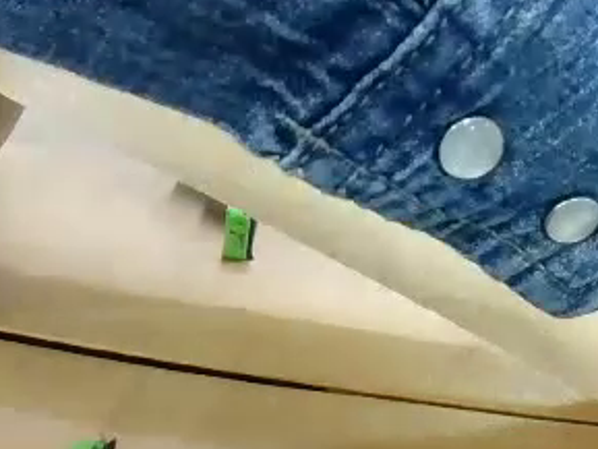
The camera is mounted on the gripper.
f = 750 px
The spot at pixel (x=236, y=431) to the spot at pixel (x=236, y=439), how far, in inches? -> About 0.1 inches
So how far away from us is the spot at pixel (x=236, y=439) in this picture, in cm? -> About 17.2 centimeters
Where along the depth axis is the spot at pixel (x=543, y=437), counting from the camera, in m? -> About 0.192 meters
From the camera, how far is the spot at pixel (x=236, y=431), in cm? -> About 17.5 centimeters
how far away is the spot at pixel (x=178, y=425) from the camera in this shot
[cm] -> About 17.5 centimeters
